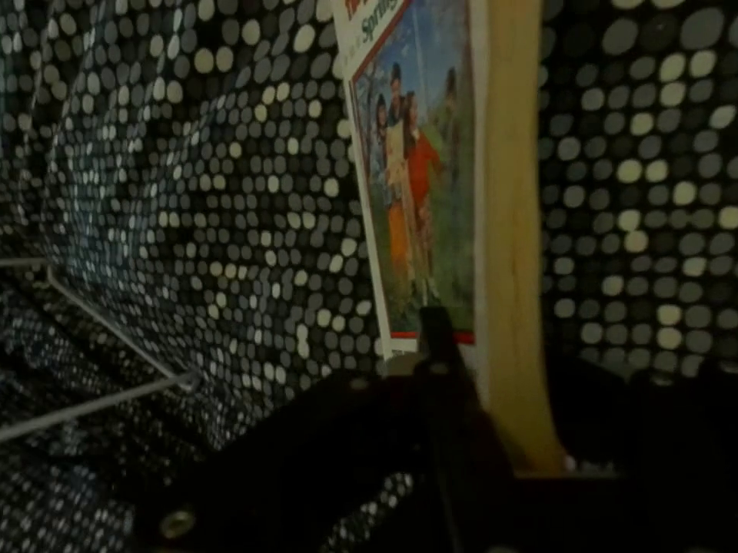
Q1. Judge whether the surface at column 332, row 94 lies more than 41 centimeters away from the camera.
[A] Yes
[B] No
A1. B

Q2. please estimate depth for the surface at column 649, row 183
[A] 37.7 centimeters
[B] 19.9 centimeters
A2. B

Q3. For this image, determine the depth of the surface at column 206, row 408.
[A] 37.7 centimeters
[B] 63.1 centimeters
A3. A

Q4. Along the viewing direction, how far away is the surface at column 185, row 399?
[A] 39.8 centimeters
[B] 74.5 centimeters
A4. A

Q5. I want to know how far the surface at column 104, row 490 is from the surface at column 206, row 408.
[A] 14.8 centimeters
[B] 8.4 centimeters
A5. B

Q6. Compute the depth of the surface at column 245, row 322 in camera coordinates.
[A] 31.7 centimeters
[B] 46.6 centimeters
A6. A

